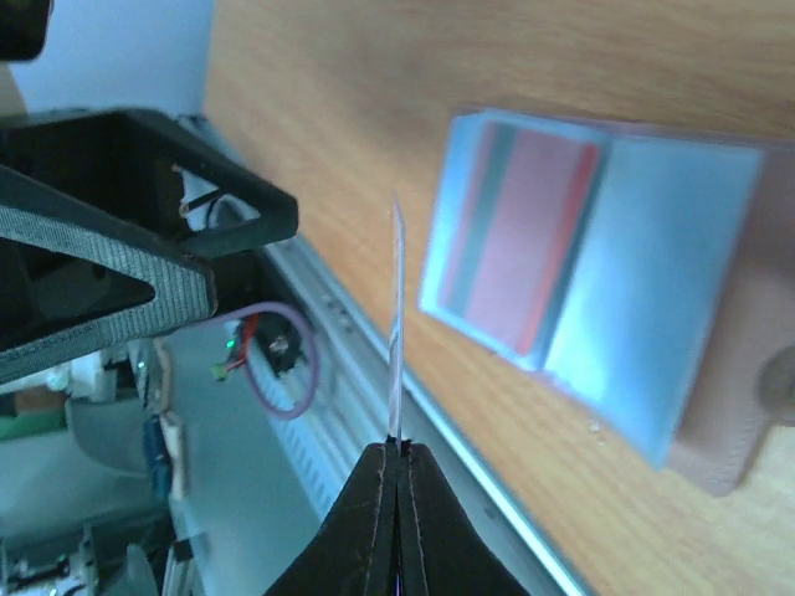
Q1. how far is the card holder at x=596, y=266 off the gripper centerline, left or right?
A1. 6.9cm to the right

Q2. In the gripper's own frame, what's the up/down move from the current aim to the card holder?
A2. 0.7cm up

